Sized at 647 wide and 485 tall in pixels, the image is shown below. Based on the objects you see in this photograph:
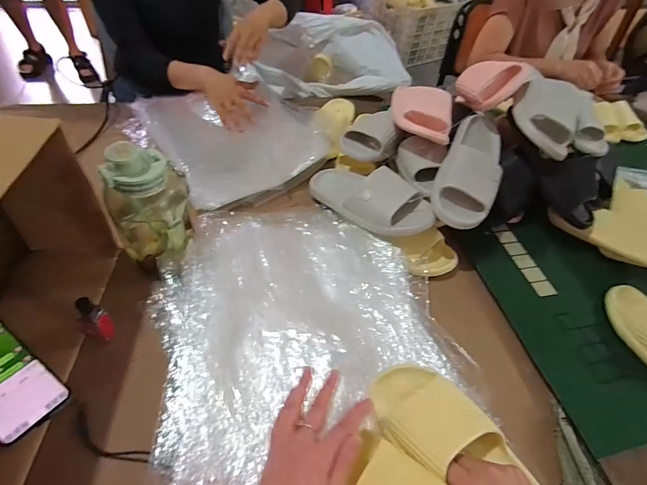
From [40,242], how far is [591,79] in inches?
53.46

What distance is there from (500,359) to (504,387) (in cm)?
4.2

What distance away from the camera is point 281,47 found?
1090mm

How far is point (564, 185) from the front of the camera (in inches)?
25.24

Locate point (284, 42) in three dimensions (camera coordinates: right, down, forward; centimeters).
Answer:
(-11.7, -61.0, 108.0)

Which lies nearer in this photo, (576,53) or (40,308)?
(40,308)

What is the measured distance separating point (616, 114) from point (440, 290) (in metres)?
0.874

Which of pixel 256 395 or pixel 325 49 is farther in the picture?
pixel 325 49

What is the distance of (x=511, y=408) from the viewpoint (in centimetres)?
51.0

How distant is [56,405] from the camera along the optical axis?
0.431 meters

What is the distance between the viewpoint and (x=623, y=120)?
41.67 inches

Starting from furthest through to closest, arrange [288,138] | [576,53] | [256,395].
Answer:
[576,53] > [288,138] > [256,395]

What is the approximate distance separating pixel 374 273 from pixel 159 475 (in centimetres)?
38.4

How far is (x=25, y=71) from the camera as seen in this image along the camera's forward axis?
2.081 meters

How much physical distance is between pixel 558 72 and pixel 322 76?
0.694 meters

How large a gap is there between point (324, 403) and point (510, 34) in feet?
4.009

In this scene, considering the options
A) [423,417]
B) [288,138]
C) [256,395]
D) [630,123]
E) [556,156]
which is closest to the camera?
[423,417]

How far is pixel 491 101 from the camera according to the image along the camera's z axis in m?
0.662

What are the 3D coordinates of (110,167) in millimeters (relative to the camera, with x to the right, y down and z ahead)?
(-265, -93, 444)

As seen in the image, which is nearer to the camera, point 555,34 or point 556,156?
point 556,156

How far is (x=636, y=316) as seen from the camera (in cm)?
58.8

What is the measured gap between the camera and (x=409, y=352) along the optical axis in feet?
1.627

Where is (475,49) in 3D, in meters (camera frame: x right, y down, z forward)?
(0.499, -0.634, 1.162)
